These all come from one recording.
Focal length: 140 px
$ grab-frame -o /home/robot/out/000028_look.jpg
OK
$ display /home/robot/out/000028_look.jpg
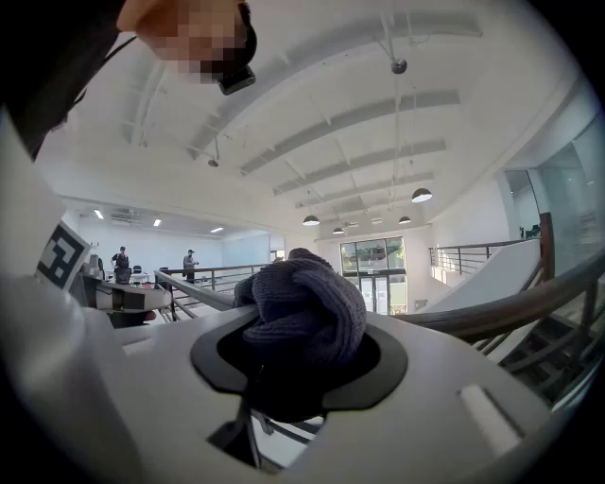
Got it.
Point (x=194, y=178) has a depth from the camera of 2.52 m.
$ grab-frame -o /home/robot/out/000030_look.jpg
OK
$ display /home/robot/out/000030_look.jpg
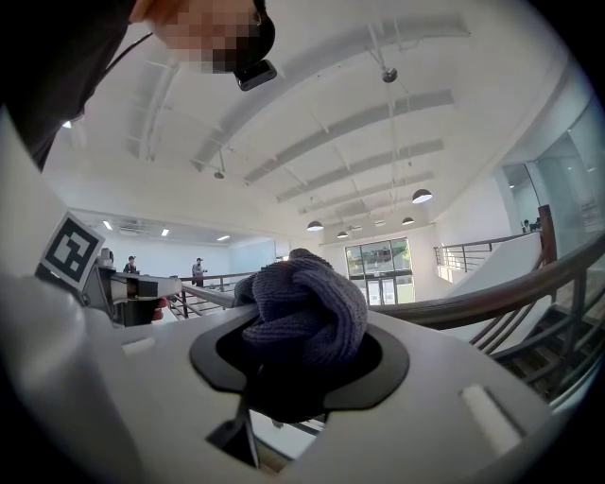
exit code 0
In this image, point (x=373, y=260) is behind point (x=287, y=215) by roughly 1.05 m.
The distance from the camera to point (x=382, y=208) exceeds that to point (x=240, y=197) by 1.75 m.
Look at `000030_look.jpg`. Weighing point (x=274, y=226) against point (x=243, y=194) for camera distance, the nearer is point (x=243, y=194).
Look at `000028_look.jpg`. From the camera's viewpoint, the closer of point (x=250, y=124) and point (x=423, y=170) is point (x=250, y=124).
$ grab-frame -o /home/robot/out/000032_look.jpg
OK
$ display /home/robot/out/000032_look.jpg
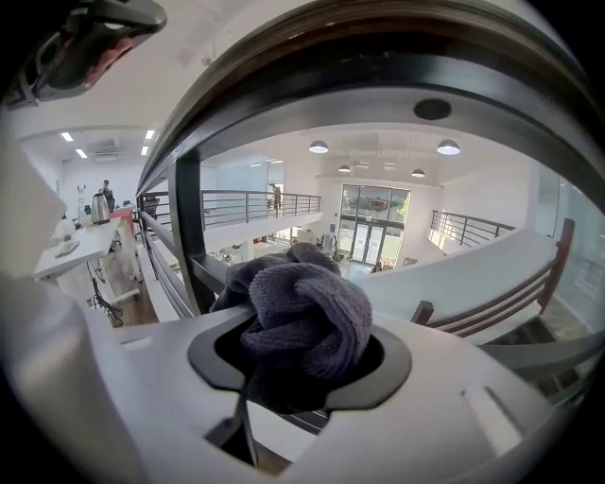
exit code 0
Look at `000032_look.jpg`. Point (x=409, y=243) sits 5.52 m from the camera.
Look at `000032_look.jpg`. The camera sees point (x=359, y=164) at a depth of 5.00 m.
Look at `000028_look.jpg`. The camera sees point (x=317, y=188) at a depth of 4.62 m.
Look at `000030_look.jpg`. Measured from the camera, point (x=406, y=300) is 5.55 m away.
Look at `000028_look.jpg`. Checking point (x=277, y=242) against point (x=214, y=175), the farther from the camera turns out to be point (x=277, y=242).
